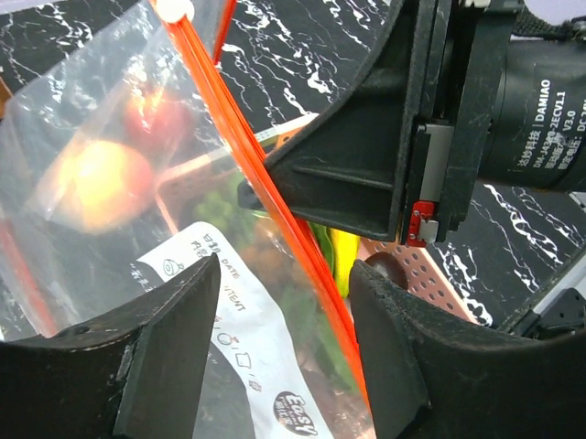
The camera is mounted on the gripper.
From the camera, how far is the spot at pixel (338, 361)?
Answer: 7.2 in
Which sits closer to the camera, the spot at pixel (145, 395) or the spot at pixel (228, 165), in this frame?
Answer: the spot at pixel (145, 395)
Depth estimate for the spot at pixel (502, 165), please.
Answer: 5.2 in
What's the camera depth reading for the spot at pixel (260, 60)?
Answer: 20.8 in
